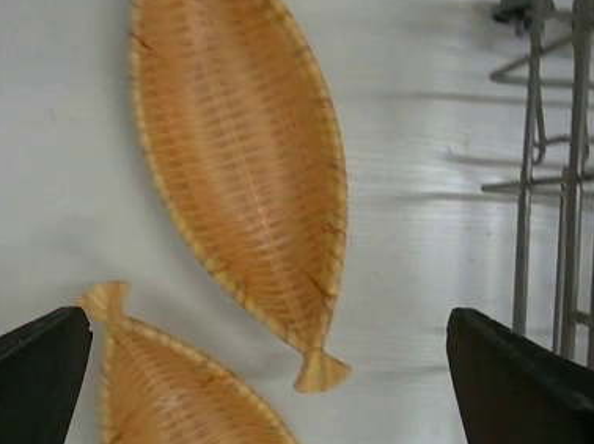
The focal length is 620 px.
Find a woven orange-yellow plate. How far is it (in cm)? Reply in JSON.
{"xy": [234, 109], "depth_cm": 35.7}
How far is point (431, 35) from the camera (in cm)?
37.8
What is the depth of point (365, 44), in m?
0.373
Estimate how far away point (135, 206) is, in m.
0.359
